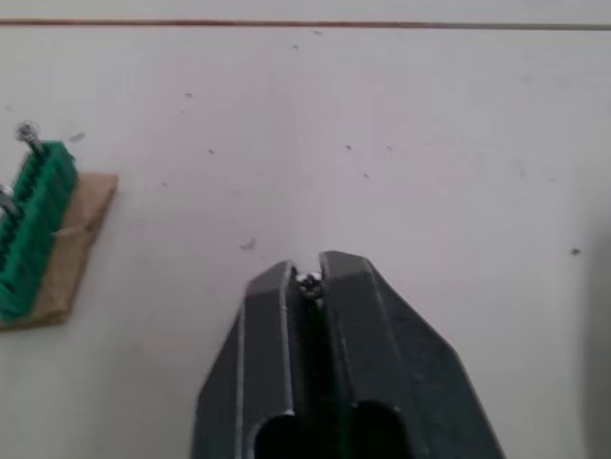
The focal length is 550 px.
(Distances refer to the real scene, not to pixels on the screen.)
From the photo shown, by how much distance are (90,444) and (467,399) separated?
6.9 cm

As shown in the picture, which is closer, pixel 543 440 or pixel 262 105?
pixel 543 440

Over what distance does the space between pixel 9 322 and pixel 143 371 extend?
1.23 inches

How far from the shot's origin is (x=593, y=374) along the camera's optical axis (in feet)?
0.384

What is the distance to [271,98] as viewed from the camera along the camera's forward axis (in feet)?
0.520

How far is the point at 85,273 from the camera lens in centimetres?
11.8

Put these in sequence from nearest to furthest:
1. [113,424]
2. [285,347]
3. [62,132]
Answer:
1. [285,347]
2. [113,424]
3. [62,132]

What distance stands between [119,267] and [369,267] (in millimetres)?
61

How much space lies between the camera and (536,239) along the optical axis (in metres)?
0.138

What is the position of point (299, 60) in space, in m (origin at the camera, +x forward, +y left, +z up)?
(0.171, 0.002, 0.052)

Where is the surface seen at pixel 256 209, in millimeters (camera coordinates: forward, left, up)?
(134, 12, 5)

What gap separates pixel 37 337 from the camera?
0.353 feet

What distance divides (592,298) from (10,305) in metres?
0.128

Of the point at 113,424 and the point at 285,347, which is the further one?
the point at 113,424

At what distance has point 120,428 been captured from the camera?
0.099 meters

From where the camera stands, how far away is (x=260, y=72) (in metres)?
0.165

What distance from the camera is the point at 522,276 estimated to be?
0.429 ft

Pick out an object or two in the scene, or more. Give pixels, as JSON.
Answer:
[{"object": "small screw", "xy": [311, 281]}]
